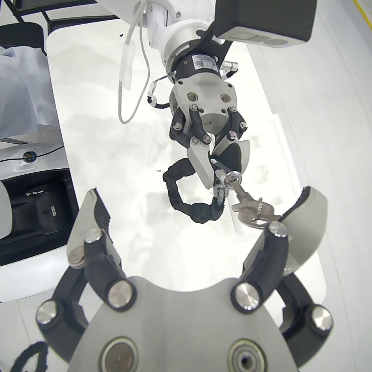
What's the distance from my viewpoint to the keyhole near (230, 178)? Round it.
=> 0.16 metres
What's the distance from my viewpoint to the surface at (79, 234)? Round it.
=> 0.09 metres
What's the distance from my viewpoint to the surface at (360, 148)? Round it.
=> 1.32 metres
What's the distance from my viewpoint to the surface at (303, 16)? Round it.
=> 0.10 metres
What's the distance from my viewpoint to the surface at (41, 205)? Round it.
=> 0.69 metres
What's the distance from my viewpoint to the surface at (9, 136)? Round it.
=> 0.51 metres
